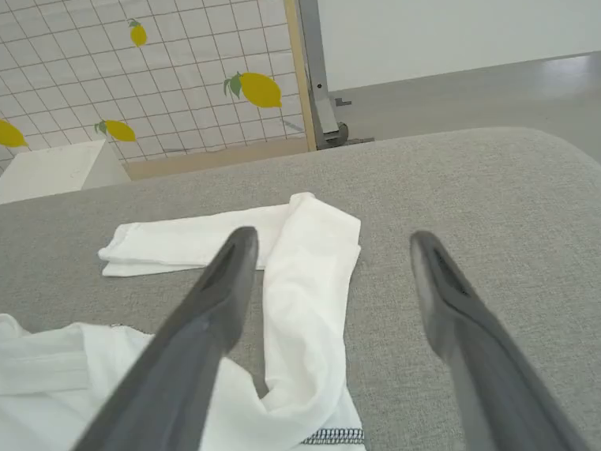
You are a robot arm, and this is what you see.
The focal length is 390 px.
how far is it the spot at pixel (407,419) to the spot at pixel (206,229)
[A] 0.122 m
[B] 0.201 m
B

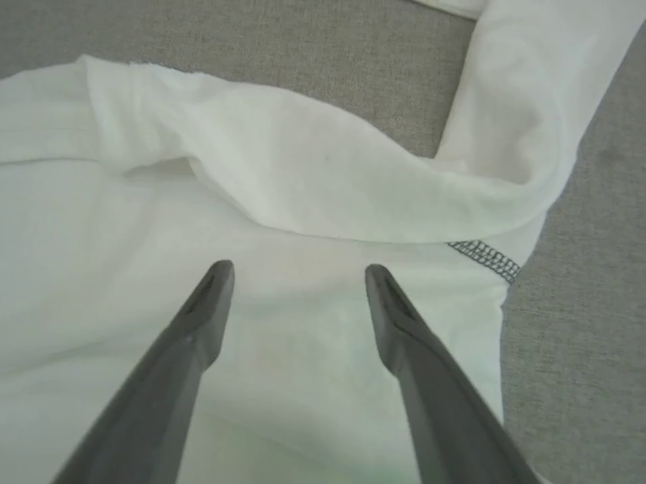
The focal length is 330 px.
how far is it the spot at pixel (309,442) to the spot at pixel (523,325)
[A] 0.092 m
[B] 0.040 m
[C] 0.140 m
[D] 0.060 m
A

